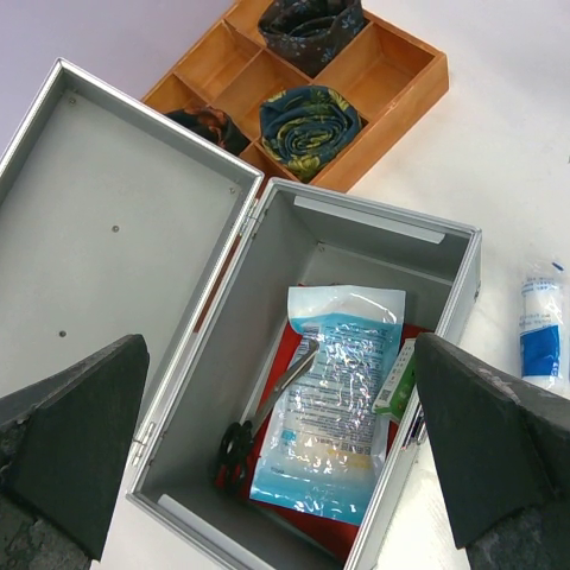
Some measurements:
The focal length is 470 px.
gripper too close to the medicine kit at pixel 77,238. which way should it move sideways, left or right?
(A) left
(B) right
B
Would a straight-line move of 12 cm from the gripper's fingertips be enough to reach the open case at pixel 373,244?
(A) Yes
(B) No
B
Suppose the gripper extends 30 cm forward. Do the fingertips end up short of the point level with the medicine kit at pixel 77,238?
(A) No
(B) Yes
A
